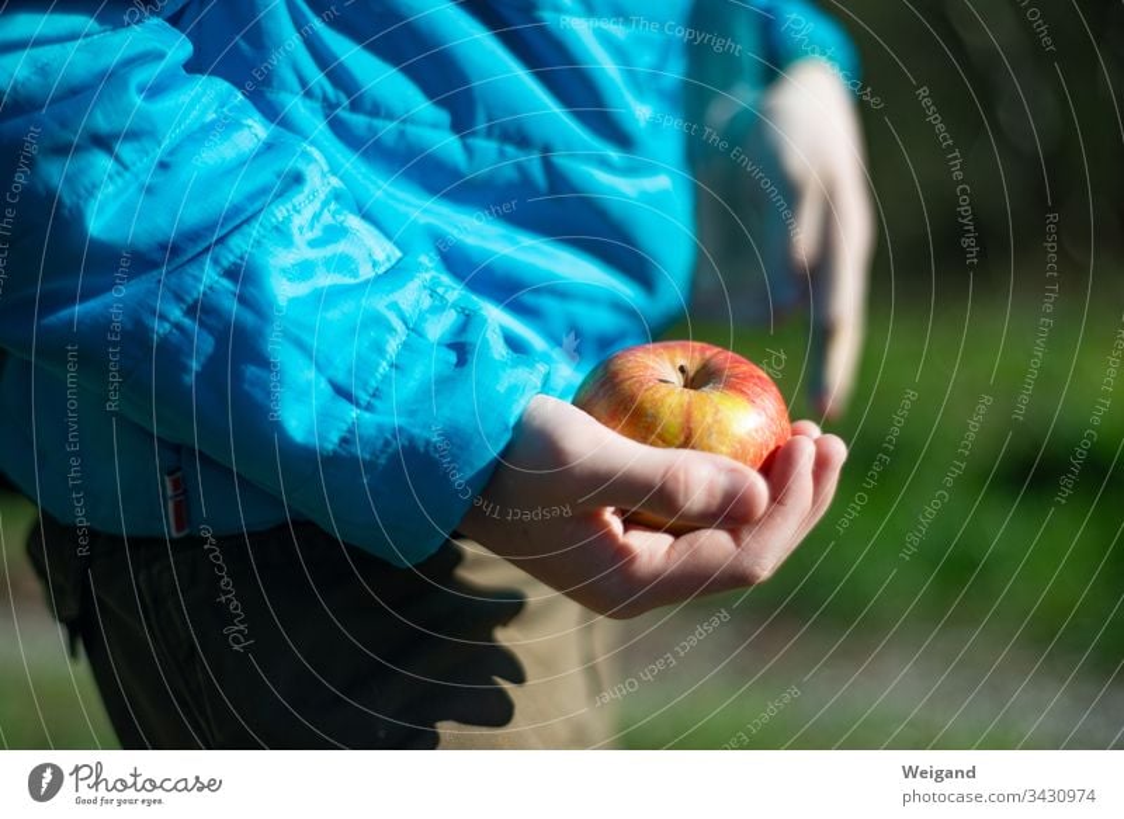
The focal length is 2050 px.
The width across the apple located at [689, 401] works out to 7.2 centimeters.
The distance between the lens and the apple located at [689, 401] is 70.5 centimeters.
